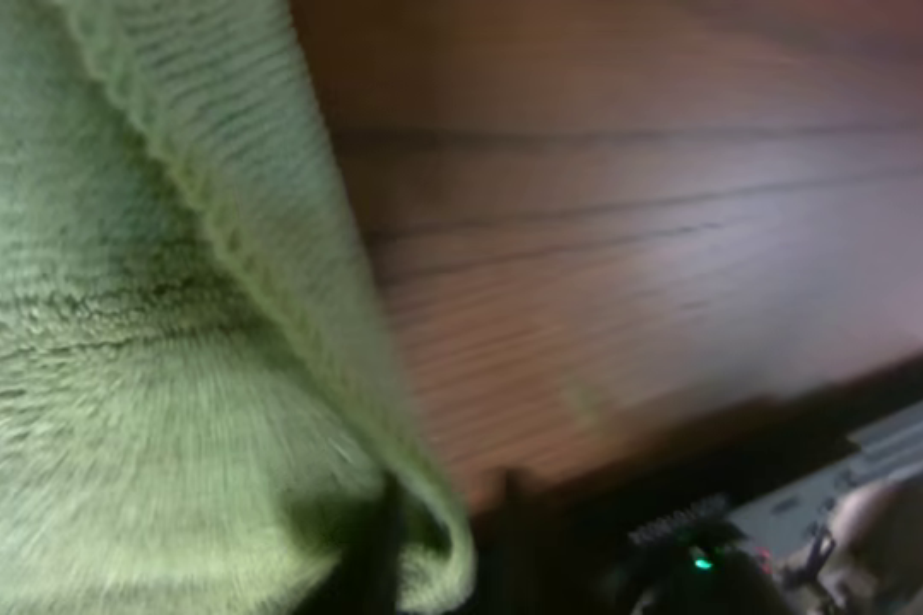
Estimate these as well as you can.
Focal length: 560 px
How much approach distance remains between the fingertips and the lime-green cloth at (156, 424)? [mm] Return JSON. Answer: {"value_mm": 19}
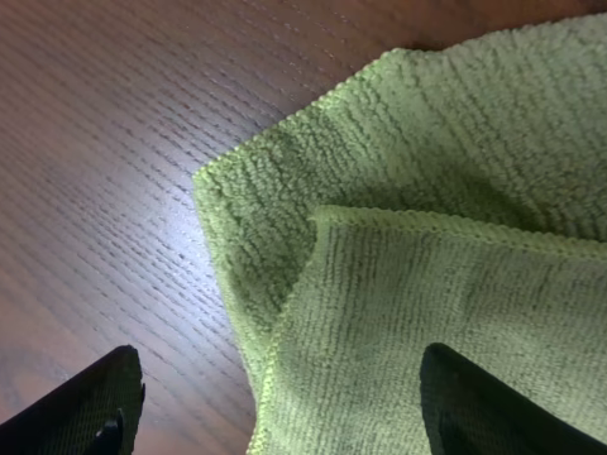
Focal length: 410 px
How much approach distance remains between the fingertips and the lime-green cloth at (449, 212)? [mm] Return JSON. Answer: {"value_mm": 33}
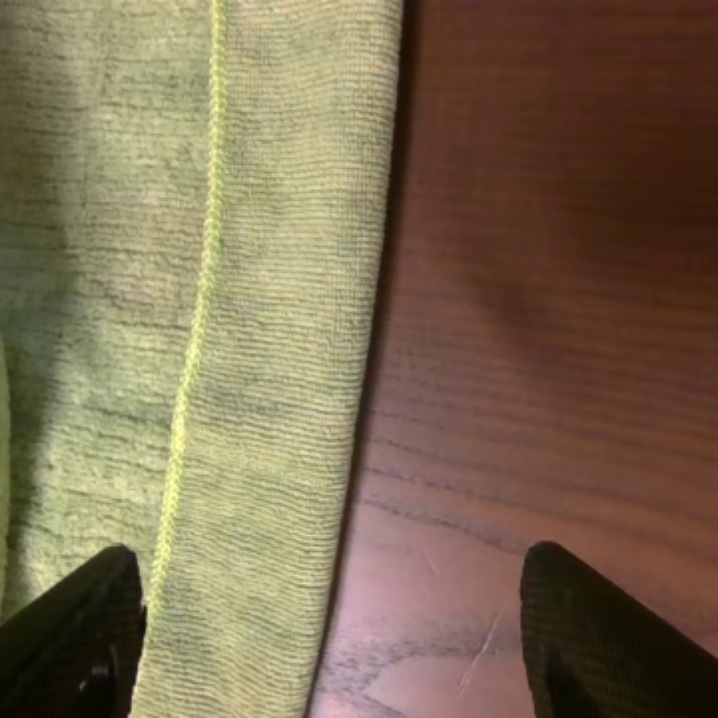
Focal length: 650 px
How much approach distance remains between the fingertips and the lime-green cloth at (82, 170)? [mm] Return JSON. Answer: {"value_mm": 139}
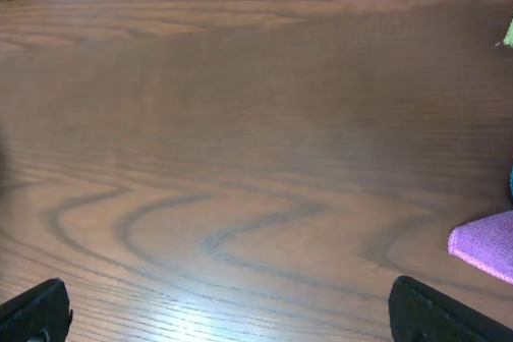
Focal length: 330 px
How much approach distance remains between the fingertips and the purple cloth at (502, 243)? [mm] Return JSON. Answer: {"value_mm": 111}
